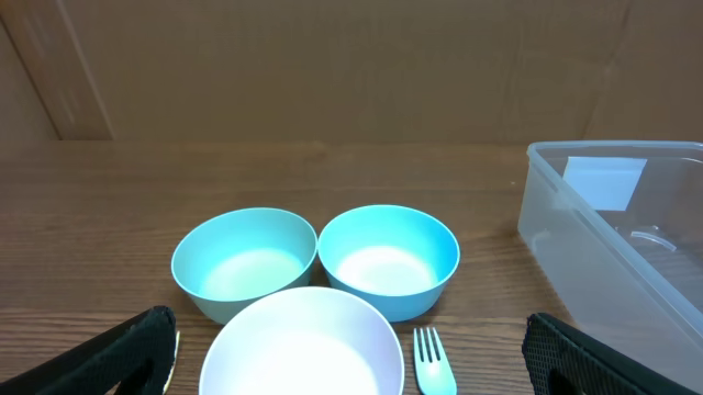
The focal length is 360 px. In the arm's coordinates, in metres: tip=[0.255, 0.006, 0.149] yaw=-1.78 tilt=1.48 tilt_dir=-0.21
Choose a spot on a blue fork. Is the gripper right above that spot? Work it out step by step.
Blue fork: at (433, 373)
Where the gripper would land: below the picture
Error right in the picture ≈ 0.058 m
Error up in the picture ≈ 0.083 m
Picture right, in the arm's axes = (cos(yaw), sin(yaw)) = (cos(-1.78), sin(-1.78)) = (-0.208, -0.978)
Picture up, in the arm's axes = (-sin(yaw), cos(yaw)) = (0.978, -0.208)
Move = error right × picture right + error up × picture up = 0.058 × (-0.208, -0.978) + 0.083 × (0.978, -0.208) = (0.069, -0.074) m
New position = tip + move = (0.255, 0.006) + (0.069, -0.074) = (0.324, -0.068) m
Distance to move = √(0.069² + (-0.074)²) = 0.101 m
Lined up (within 0.02 m)? 0.101 ≥ 0.02, so no
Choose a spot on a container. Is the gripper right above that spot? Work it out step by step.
Container: at (635, 176)
Where the gripper would land: below the picture
Error right in the picture ≈ 0.293 m
Error up in the picture ≈ 0.260 m
Picture right, in the arm's axes = (cos(yaw), sin(yaw)) = (cos(-1.78), sin(-1.78)) = (-0.208, -0.978)
Picture up, in the arm's axes = (-sin(yaw), cos(yaw)) = (0.978, -0.208)
Move = error right × picture right + error up × picture up = 0.293 × (-0.208, -0.978) + 0.260 × (0.978, -0.208) = (0.193, -0.341) m
New position = tip + move = (0.255, 0.006) + (0.193, -0.341) = (0.448, -0.335) m
Distance to move = √(0.193² + (-0.341)²) = 0.392 m
Lined up (within 0.02 m)? 0.392 ≥ 0.02, so no
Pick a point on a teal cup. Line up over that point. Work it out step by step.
Teal cup: at (389, 247)
Where the gripper would land: below the picture
Error right in the picture ≈ 0.039 m
Error up in the picture ≈ 0.218 m
Picture right, in the arm's axes = (cos(yaw), sin(yaw)) = (cos(-1.78), sin(-1.78)) = (-0.208, -0.978)
Picture up, in the arm's axes = (-sin(yaw), cos(yaw)) = (0.978, -0.208)
Move = error right × picture right + error up × picture up = 0.039 × (-0.208, -0.978) + 0.218 × (0.978, -0.208) = (0.205, -0.083) m
New position = tip + move = (0.255, 0.006) + (0.205, -0.083) = (0.460, -0.077) m
Distance to move = √(0.205² + (-0.083)²) = 0.221 m
Lined up before moving (within 0.02 m)? 0.221 ≥ 0.02, so no
